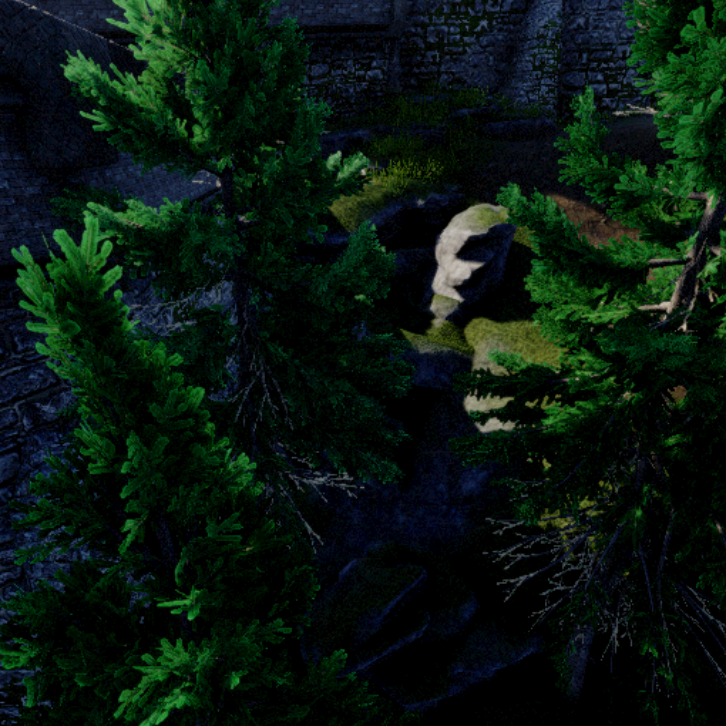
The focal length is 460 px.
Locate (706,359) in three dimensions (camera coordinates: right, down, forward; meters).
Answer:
(2.97, -0.03, 4.22)

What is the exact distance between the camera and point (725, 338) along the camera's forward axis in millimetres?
4404

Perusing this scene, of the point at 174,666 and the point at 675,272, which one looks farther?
the point at 675,272

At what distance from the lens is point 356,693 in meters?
3.54

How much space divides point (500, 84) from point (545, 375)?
78.6 feet

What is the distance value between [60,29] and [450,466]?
439 inches

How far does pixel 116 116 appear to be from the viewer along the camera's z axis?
5.27 m

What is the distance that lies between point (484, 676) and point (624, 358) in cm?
667

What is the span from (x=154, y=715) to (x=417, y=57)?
28218 millimetres

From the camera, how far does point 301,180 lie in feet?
18.6

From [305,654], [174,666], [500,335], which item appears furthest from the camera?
[500,335]

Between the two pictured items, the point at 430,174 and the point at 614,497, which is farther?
the point at 430,174

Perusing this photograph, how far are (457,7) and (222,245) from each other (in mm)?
24999

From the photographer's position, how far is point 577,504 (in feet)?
17.4

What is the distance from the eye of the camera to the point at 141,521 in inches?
121

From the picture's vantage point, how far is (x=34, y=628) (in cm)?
283

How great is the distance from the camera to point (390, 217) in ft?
49.4

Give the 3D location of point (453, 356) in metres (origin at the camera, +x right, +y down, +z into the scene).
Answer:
(2.45, -0.17, 12.87)

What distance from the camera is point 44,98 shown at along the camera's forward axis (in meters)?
6.11

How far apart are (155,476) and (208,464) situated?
1.19ft

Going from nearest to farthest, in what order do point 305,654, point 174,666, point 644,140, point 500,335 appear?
point 174,666
point 305,654
point 500,335
point 644,140

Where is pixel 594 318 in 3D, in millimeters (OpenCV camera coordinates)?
(3326, -648, 6925)

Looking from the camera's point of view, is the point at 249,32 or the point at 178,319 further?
the point at 178,319
